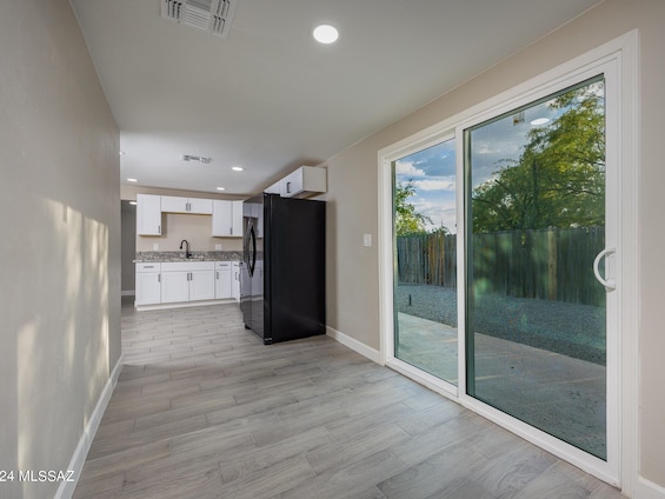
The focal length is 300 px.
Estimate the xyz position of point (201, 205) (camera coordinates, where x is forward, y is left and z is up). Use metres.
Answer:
(6.44, 2.71, 0.92)

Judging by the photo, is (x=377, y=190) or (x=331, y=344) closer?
(x=377, y=190)

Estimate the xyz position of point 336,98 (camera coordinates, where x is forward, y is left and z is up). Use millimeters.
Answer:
(2494, -39, 1253)

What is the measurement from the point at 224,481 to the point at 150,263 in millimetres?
5290

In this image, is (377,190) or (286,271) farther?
(286,271)

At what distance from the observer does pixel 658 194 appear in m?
1.27

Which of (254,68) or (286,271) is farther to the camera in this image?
(286,271)

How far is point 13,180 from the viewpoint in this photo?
1034 millimetres

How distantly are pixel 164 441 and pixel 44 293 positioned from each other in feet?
3.88

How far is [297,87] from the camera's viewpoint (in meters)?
2.33

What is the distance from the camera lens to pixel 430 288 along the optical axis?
8.78 feet

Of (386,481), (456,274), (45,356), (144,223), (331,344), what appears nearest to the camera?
(45,356)

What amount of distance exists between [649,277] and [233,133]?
11.3 feet

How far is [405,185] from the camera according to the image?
9.67 ft

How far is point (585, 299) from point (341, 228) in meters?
2.64

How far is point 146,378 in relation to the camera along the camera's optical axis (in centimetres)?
283

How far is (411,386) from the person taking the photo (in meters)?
2.55

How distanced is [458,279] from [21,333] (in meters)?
2.35

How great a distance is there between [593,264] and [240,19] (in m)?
2.28

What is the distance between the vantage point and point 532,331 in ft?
6.13

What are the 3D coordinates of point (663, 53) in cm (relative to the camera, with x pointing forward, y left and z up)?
(125, -146, 86)

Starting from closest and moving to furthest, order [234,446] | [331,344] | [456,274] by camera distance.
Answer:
[234,446]
[456,274]
[331,344]

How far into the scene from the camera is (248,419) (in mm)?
2131
